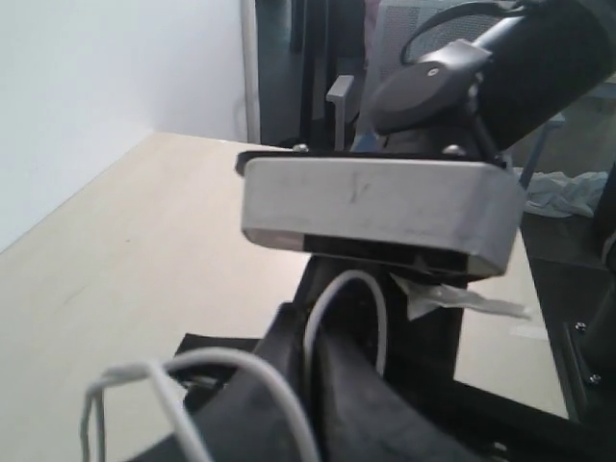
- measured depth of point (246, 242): 67 cm.
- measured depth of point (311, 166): 13 cm.
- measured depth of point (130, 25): 86 cm.
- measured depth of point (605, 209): 190 cm.
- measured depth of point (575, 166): 244 cm.
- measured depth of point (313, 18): 233 cm.
